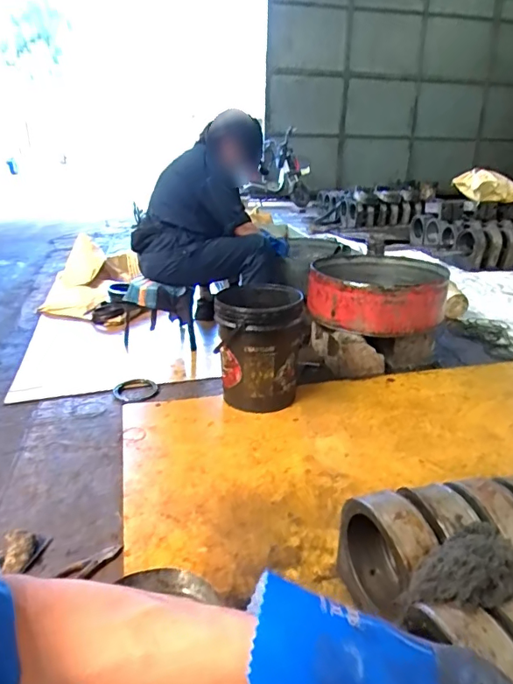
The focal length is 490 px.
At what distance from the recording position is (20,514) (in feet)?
4.20

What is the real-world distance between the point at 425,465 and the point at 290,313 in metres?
0.62

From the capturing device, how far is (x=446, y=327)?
2643 millimetres

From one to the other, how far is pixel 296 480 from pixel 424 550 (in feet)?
1.93

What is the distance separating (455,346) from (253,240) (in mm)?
1128

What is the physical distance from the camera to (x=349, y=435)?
1.61m

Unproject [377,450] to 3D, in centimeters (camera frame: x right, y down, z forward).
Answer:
(38.3, 34.1, 153.9)

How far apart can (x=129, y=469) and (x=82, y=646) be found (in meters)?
1.17

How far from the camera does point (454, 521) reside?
87.6 centimetres

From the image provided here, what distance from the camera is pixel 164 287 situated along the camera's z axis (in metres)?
2.21

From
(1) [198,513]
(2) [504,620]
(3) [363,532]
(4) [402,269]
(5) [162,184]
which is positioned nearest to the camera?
(2) [504,620]

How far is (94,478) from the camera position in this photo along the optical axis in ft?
4.61

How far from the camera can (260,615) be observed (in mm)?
313

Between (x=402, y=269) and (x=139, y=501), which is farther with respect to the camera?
(x=402, y=269)

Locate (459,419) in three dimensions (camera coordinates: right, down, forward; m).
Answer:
(0.711, 0.272, 1.710)

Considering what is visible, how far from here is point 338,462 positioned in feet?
4.82

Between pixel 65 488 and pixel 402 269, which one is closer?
pixel 65 488

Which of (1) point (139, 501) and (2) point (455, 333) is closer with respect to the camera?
(1) point (139, 501)

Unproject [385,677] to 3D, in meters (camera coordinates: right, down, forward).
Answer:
(0.079, 0.205, 0.298)

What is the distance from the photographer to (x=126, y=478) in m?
1.39

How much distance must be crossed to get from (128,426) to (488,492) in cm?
114.0

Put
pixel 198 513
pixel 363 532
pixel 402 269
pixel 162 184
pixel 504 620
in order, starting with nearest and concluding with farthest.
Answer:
1. pixel 504 620
2. pixel 363 532
3. pixel 198 513
4. pixel 162 184
5. pixel 402 269

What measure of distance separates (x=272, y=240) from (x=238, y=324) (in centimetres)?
98.5
